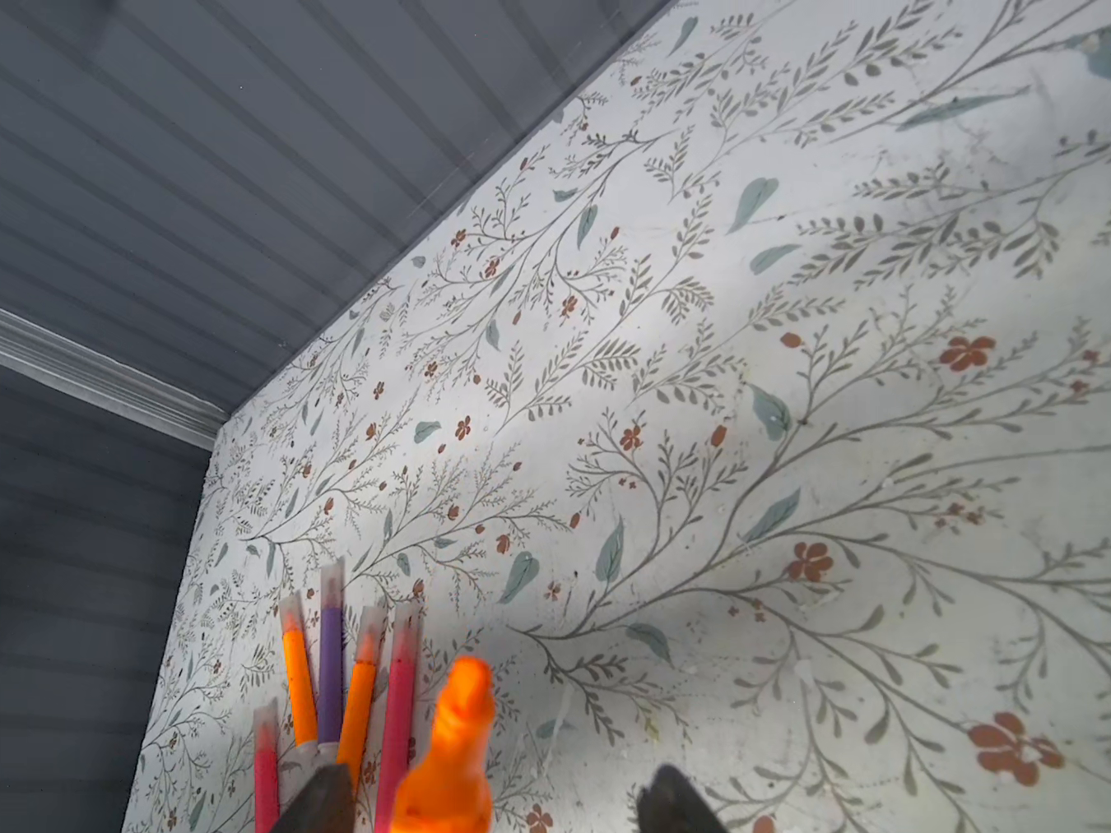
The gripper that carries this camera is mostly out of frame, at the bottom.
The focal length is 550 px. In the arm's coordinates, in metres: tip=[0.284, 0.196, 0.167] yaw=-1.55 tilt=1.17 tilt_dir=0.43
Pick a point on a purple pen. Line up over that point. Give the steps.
Purple pen: at (332, 577)
Where the gripper would land: (492, 797)
Offset right in the picture ≈ -0.303 m
Offset up in the picture ≈ 0.161 m
Picture right, in the arm's axes = (cos(yaw), sin(yaw)) = (cos(-1.55), sin(-1.55)) = (0.021, -1.000)
Picture up, in the arm's axes = (-sin(yaw), cos(yaw)) = (1.000, 0.021)
Move = offset right * picture right + offset up * picture up = -0.303 * (0.021, -1.000) + 0.161 * (1.000, 0.021) = (0.155, 0.306) m
Goal = tip + move = (0.284, 0.196) + (0.155, 0.306) = (0.439, 0.502) m
Distance to move = sqrt(0.155^2 + 0.306^2) = 0.343 m
Lined up before the move (within 0.02 m)? 0.343 >= 0.02, so no
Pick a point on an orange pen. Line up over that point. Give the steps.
Orange pen: at (294, 645)
Where the gripper would land: (492, 797)
Offset right in the picture ≈ -0.344 m
Offset up in the picture ≈ 0.118 m
Picture right, in the arm's axes = (cos(yaw), sin(yaw)) = (cos(-1.55), sin(-1.55)) = (0.021, -1.000)
Picture up, in the arm's axes = (-sin(yaw), cos(yaw)) = (1.000, 0.021)
Move = offset right * picture right + offset up * picture up = -0.344 * (0.021, -1.000) + 0.118 * (1.000, 0.021) = (0.111, 0.346) m
Goal = tip + move = (0.284, 0.196) + (0.111, 0.346) = (0.395, 0.542) m
Distance to move = sqrt(0.111^2 + 0.346^2) = 0.363 m
Lined up before the move (within 0.02 m)? 0.363 >= 0.02, so no
